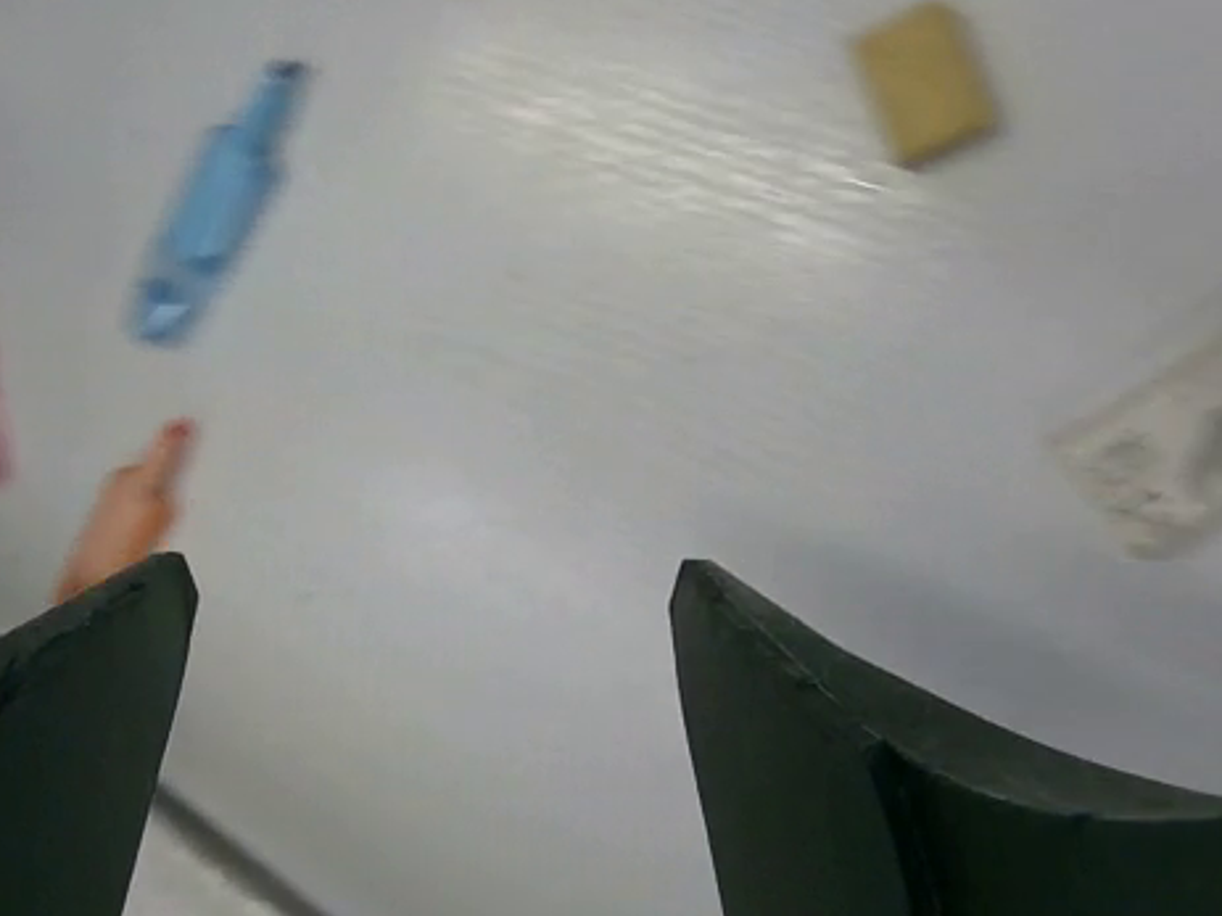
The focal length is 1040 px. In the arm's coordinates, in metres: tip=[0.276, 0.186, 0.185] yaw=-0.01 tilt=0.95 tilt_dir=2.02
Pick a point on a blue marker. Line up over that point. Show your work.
Blue marker: pixel (207, 230)
Going straight down, the gripper lands at: (753, 493)
Offset right in the picture ≈ -0.182 m
Offset up in the picture ≈ 0.082 m
Picture right, in the arm's axes = (cos(yaw), sin(yaw)) = (cos(-0.01), sin(-0.01)) = (1.000, -0.010)
Picture up, in the arm's axes = (-sin(yaw), cos(yaw)) = (0.010, 1.000)
Move = offset right × picture right + offset up × picture up = -0.182 × (1.000, -0.010) + 0.082 × (0.010, 1.000) = (-0.181, 0.084) m
Goal = tip + move = (0.276, 0.186) + (-0.181, 0.084) = (0.095, 0.270) m
Distance to move = √((-0.181)² + 0.084²) = 0.200 m
Lined up before the move (within 0.02 m)? 0.200 ≥ 0.02, so no
